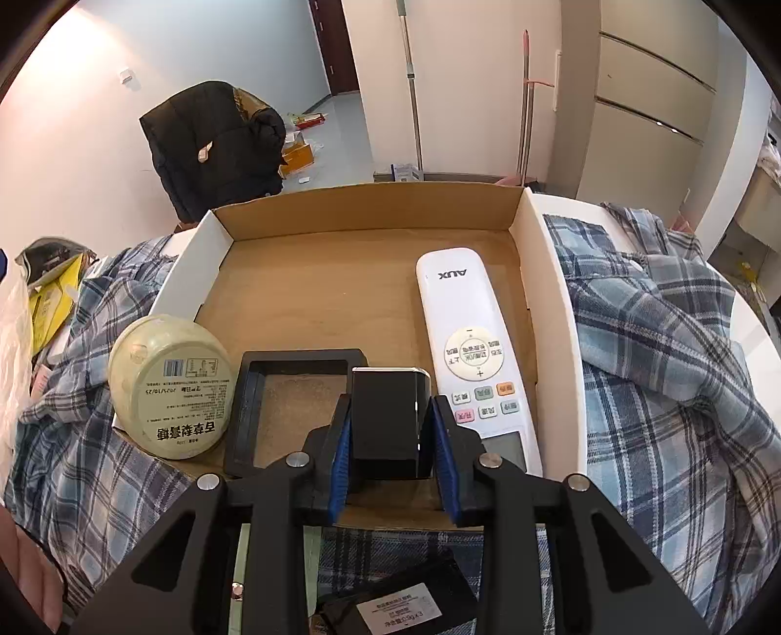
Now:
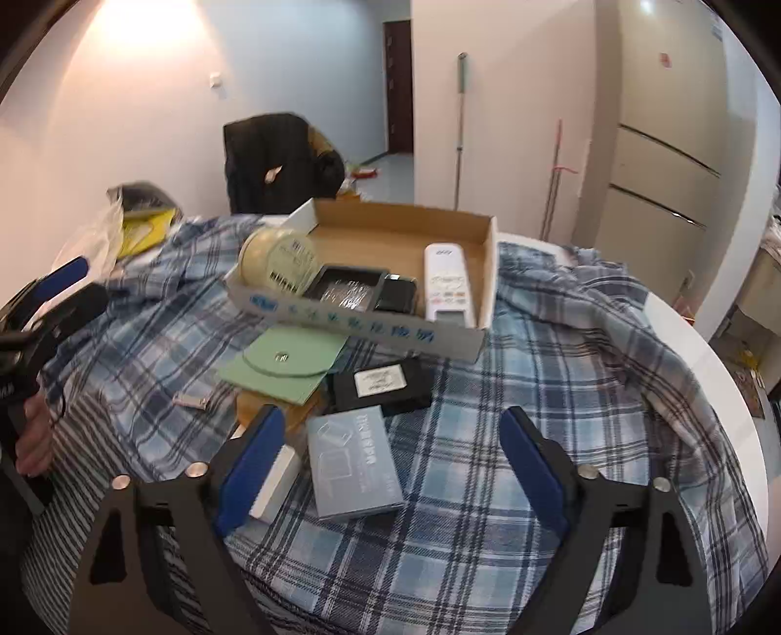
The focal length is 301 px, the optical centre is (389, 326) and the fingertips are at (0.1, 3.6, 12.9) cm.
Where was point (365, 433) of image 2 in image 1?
out of view
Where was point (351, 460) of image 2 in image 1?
out of view
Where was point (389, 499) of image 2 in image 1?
out of view
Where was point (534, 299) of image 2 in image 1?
[613, 347]
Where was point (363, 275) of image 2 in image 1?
[318, 364]
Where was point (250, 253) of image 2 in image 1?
[115, 381]
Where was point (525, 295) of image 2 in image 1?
[599, 339]
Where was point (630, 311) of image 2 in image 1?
[732, 353]
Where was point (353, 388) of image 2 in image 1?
[360, 625]
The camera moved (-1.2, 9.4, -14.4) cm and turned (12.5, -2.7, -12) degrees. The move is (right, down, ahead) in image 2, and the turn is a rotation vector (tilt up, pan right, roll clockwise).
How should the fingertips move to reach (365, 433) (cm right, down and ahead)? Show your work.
Match in image 1: out of view, so can't triangulate
Depth ≈ 16.7 cm
Right of the camera ≈ -1.4 cm
Down from the camera ≈ 6.2 cm
Offset = (right, down, depth) - fingertips = (-1.4, 6.2, 16.7) - (0.1, 3.6, 12.9) = (-1.5, 2.6, 3.8) cm
Would closing now pinch that exact spot? no
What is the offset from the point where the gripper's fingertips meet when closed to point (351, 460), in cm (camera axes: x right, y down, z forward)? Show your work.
Match in image 1: out of view, so can't triangulate
Depth ≈ 15.4 cm
Right of the camera ≈ -2.1 cm
Down from the camera ≈ 7.4 cm
Offset = (right, down, depth) - fingertips = (-2.1, 7.4, 15.4) - (0.1, 3.6, 12.9) = (-2.2, 3.8, 2.5) cm
Would closing now pinch that exact spot? no
